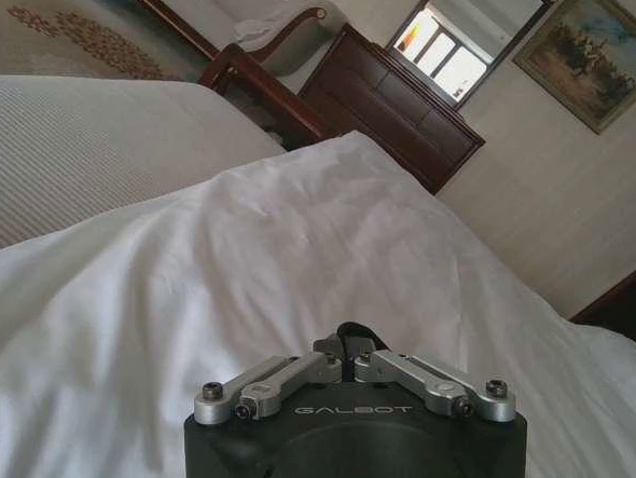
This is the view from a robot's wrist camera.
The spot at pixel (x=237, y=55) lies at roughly 1.44 meters from the camera.
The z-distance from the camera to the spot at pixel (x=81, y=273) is 0.31 meters.
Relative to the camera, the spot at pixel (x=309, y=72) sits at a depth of 2.99 meters.
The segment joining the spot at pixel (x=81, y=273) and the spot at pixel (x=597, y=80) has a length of 3.45 meters.
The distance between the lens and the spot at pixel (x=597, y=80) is 2.86 meters.
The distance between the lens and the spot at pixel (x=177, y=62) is 2.83 meters.
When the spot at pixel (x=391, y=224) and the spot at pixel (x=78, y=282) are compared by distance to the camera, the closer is the spot at pixel (x=78, y=282).
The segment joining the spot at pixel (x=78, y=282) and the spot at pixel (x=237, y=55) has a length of 1.32 meters.
